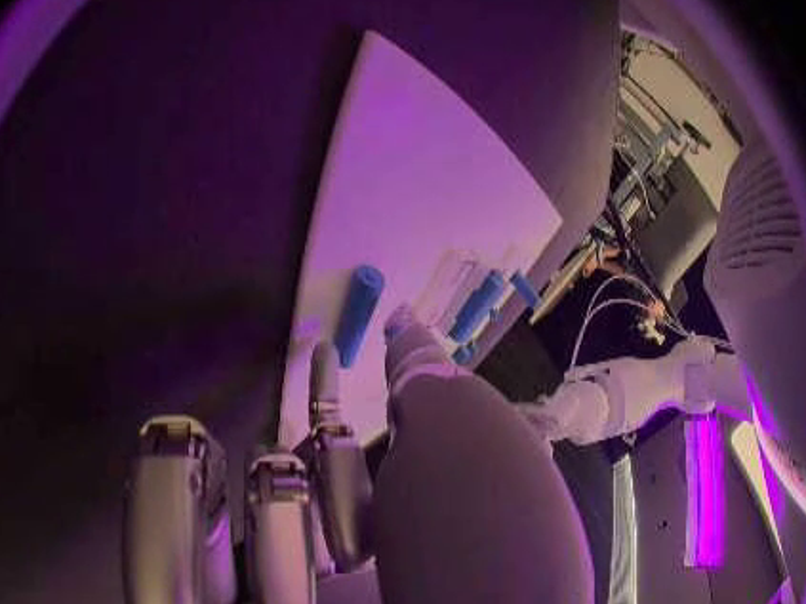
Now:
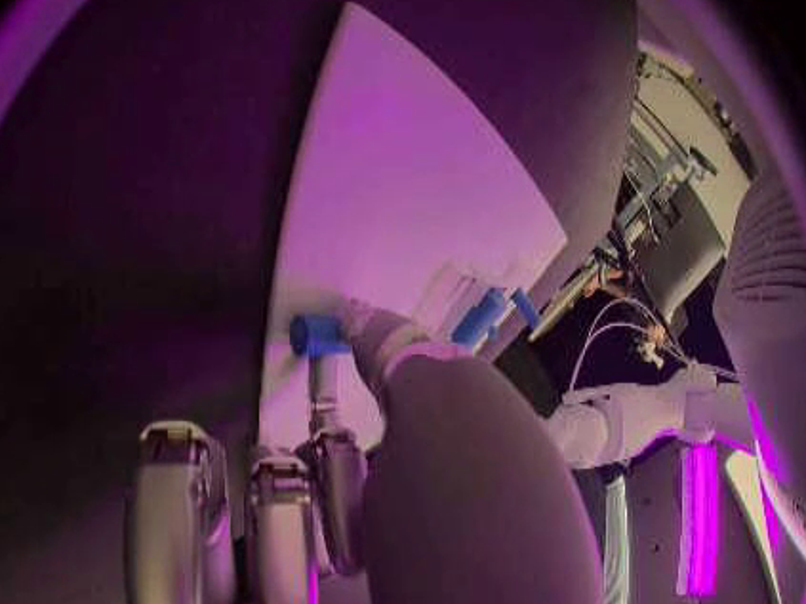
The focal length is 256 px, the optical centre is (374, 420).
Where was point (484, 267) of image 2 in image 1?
[485, 251]
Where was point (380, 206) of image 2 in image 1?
[394, 205]
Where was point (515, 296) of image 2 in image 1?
[514, 278]
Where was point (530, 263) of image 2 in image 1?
[528, 245]
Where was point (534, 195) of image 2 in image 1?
[529, 183]
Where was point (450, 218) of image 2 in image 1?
[454, 211]
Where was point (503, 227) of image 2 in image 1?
[501, 215]
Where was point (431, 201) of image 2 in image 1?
[437, 197]
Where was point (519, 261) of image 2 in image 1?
[517, 244]
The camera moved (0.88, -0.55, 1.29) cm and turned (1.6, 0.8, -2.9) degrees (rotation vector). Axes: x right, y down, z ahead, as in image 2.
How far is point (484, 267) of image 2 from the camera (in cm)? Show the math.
Same point in image 1: (485, 251)
Lens distortion: too large to triangulate
Depth by eye ~ 17.7 cm
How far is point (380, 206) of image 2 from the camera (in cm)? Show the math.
Same point in image 1: (394, 205)
Lens distortion: too large to triangulate
Depth by eye ~ 8.5 cm
